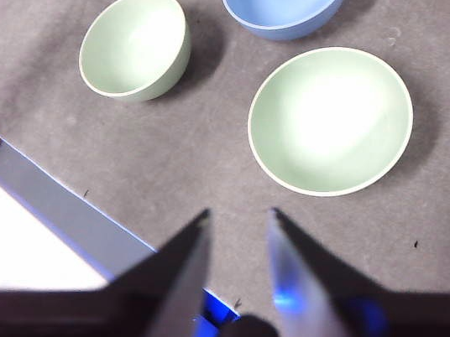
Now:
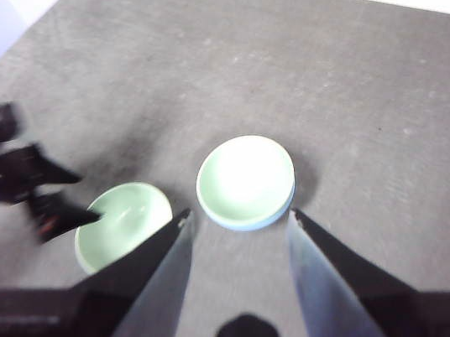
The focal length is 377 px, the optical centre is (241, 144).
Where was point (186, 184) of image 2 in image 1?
[212, 2]
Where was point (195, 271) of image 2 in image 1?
[221, 95]
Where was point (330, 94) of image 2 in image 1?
out of view
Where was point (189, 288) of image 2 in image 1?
[213, 114]
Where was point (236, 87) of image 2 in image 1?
out of view
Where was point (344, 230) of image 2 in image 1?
[421, 34]
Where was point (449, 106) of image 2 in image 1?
out of view
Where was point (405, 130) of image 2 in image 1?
out of view
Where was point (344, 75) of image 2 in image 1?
out of view
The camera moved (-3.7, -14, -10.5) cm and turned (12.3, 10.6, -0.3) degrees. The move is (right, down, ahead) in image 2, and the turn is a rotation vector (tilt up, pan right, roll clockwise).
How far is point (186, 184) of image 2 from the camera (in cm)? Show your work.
Match in image 1: (212, 2)
Lens distortion: small
Without the rotation = (212, 2) rotated by (-12.3, -10.6, 0.3) degrees = (144, 86)
Parallax in y = 86 - 184 = -98 px
Pixels from centre = 86 - 144 = -58 px
Depth = (focal length · move down - pixels from centre · move ahead) / parallax = (377 · (-14) - (-58) · (-10.5)) / (-98) = (-5278 - 609) / (-98) = -5887 / (-98) = 60.1 cm
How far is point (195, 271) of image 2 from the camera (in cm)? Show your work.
Match in image 1: (221, 95)
Lens distortion: small
Without the rotation = (221, 95) rotated by (-12.3, -10.6, 0.3) degrees = (150, 176)
Parallax in y = 176 - 271 = -95 px
Pixels from centre = 176 - 144 = 32 px
Depth = (focal length · move down - pixels from centre · move ahead) / parallax = (377 · (-14) - 32 · (-10.5)) / (-95) = (-5278 - (-336)) / (-95) = -4942 / (-95) = 52.0 cm
